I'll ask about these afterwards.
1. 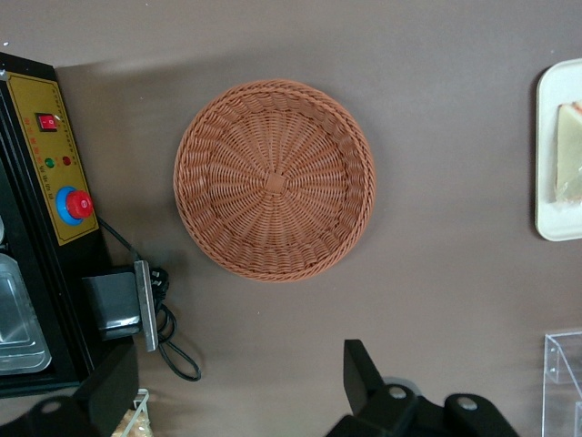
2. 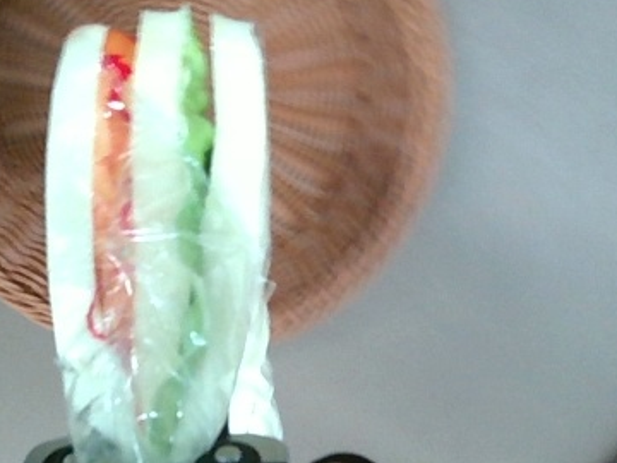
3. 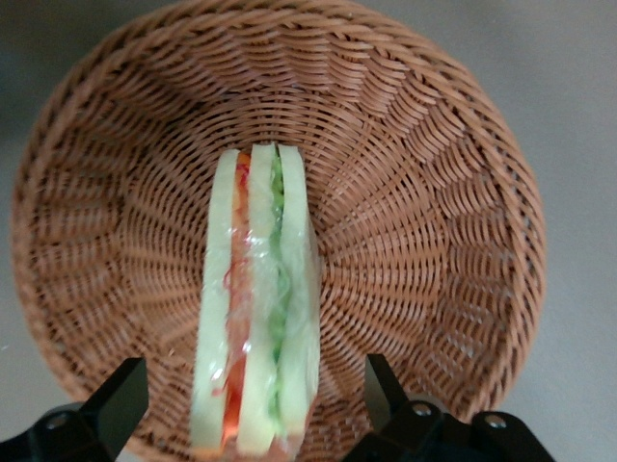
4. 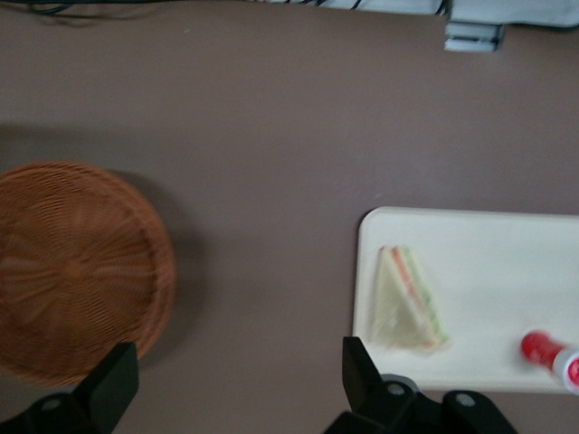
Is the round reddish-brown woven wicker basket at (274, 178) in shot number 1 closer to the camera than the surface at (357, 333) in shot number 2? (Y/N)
N
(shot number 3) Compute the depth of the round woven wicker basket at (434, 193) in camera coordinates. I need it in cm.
roughly 22.7 centimeters
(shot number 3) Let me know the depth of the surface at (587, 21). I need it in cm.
roughly 21.1 centimeters
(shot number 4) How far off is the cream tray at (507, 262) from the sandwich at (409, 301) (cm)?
roughly 15.9 centimeters
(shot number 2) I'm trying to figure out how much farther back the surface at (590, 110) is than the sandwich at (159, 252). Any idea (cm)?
roughly 26.8 centimeters
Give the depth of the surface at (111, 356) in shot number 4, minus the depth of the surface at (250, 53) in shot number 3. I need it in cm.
-6.8 centimeters
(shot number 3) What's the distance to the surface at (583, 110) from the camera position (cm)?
roughly 22.1 centimeters
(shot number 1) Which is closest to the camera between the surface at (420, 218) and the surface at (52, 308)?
the surface at (52, 308)
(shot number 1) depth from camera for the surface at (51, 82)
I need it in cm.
roughly 51.6 centimeters
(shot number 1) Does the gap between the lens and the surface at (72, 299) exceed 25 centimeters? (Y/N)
Y
